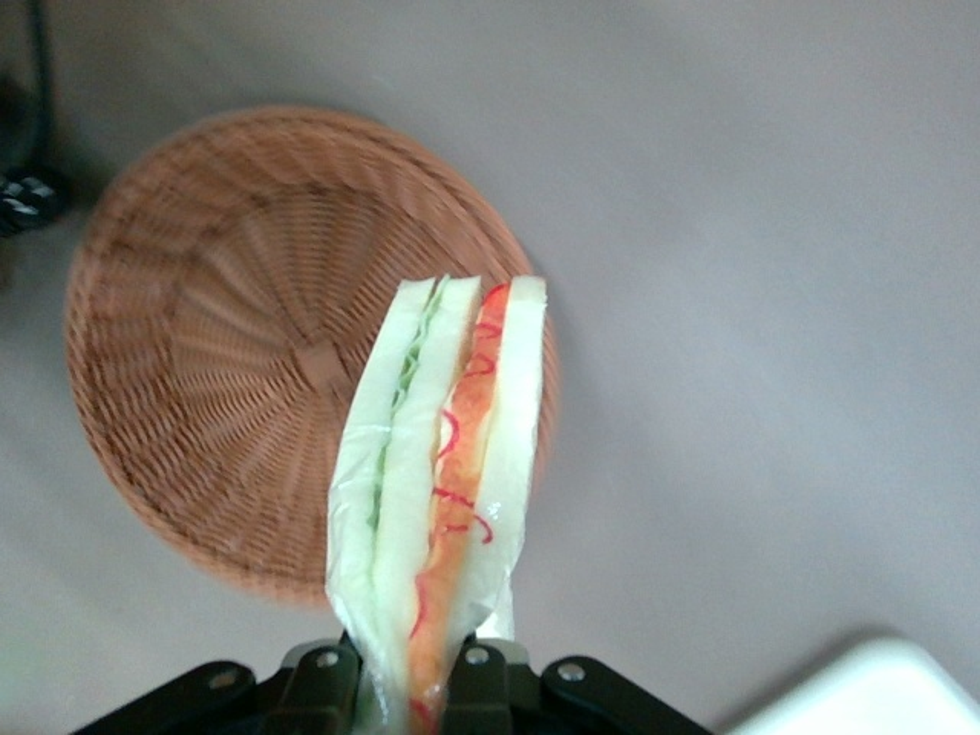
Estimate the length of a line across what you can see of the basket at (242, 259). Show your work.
True size ~ 27.2 cm
Edge pixels: (141, 518), (382, 127)
Size in the image = sqrt((382 - 141)**2 + (518 - 127)**2) = 459 px
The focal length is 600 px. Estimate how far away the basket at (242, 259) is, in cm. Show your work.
Distance from the camera = focal length * true size / size in the image = 600 * 27.2 / 459 = 35.6 cm
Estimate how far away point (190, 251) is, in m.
0.354
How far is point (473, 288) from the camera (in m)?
0.175
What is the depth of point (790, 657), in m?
0.397
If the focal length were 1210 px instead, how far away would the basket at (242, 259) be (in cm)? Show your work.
Distance from the camera = focal length * true size / size in the image = 1210 * 27.2 / 459 = 71.7 cm
